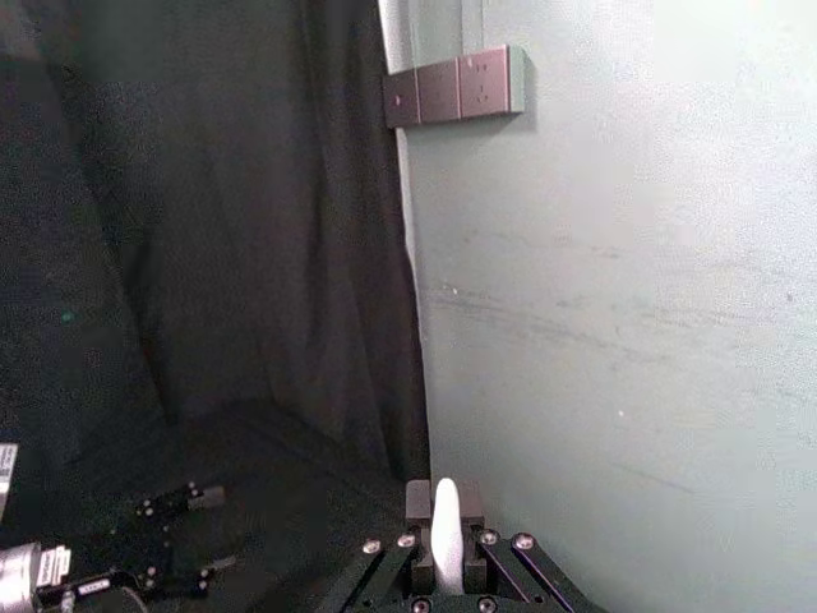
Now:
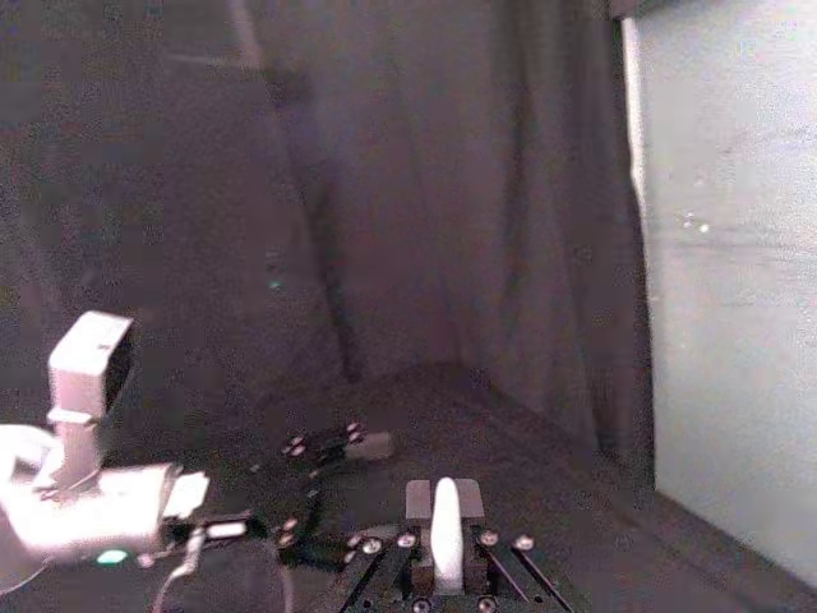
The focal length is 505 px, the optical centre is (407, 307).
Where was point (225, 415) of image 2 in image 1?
[32, 472]
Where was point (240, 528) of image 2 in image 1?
[106, 582]
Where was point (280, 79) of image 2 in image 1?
[93, 150]
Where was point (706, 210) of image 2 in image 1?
[456, 278]
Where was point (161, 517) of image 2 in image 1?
[34, 588]
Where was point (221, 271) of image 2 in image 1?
[28, 331]
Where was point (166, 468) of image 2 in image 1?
[32, 547]
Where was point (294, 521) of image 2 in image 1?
[153, 568]
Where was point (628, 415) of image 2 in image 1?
[408, 428]
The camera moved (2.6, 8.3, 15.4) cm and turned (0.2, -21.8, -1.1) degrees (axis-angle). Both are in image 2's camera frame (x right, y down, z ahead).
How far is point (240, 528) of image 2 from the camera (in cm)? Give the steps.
Same point in image 1: (106, 582)
Lens distortion: small
Without the rotation = (106, 582) rotated by (-0.2, 21.8, 1.1) degrees = (322, 544)
Shift in x = 322 - 240 = 82 px
Pixels from centre = 322 - 407 = -85 px
Depth = (focal length × move right - pixels from centre × move ahead) / shift = (505 × 2.6 - (-85) × 15.4) / 82 = (1313 - (-1309)) / 82 = 2622 / 82 = 32.0 cm
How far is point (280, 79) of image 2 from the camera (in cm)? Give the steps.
Same point in image 1: (93, 150)
Lens distortion: small
Without the rotation = (93, 150) rotated by (-0.2, 21.8, 1.1) degrees = (320, 170)
Shift in y = 170 - 79 = 91 px
Pixels from centre = 170 - 307 = -137 px
Depth = (focal length × move down - pixels from centre × move ahead) / shift = (505 × 8.3 - (-137) × 15.4) / 91 = (4191.5 - (-2109.8)) / 91 = 6301.3 / 91 = 69.2 cm
